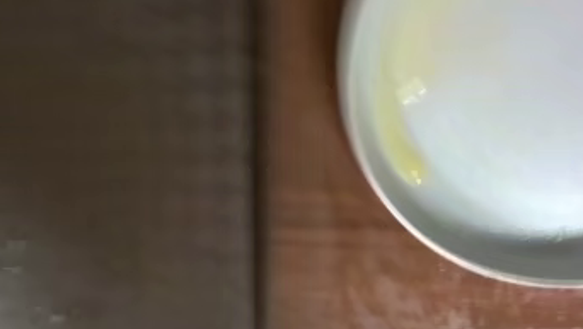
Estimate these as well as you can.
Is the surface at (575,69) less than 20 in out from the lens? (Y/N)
Y
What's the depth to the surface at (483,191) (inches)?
The camera is 10.3 in from the surface at (483,191).
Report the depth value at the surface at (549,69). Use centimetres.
Maybe 25.0 cm.
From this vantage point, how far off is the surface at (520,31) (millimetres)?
Estimated at 249 mm.
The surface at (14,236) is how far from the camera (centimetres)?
The surface at (14,236) sits about 29.5 cm away.
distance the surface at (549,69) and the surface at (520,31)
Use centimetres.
2.0 cm
